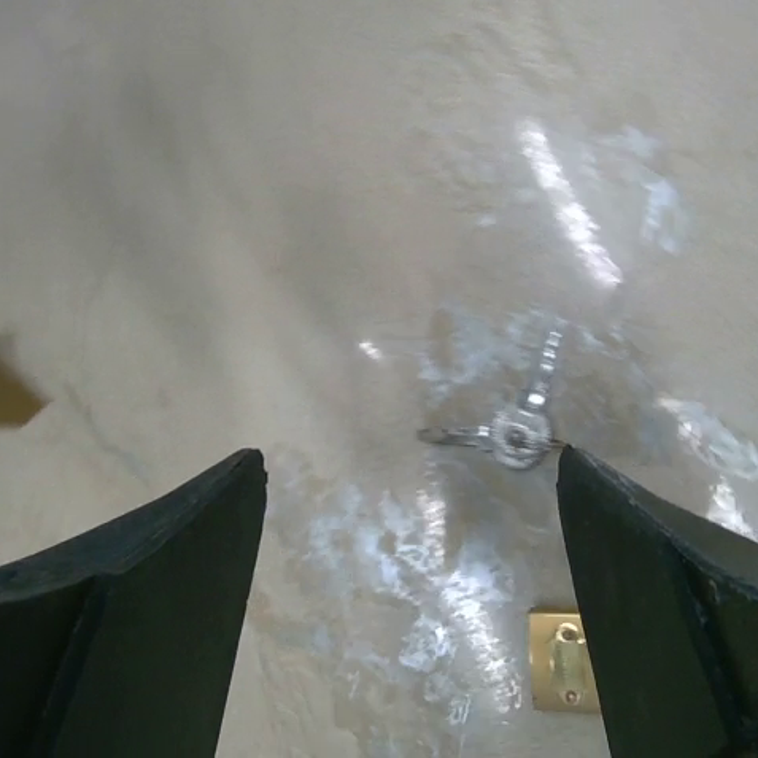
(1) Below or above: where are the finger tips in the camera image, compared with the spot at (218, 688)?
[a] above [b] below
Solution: [a] above
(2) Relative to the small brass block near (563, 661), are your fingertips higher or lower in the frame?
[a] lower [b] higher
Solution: [b] higher
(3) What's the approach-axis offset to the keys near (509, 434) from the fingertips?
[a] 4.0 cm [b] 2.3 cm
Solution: [a] 4.0 cm
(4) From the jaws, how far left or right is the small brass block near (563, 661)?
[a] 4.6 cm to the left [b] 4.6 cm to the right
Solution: [b] 4.6 cm to the right
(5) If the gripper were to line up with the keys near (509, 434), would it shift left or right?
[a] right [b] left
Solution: [a] right
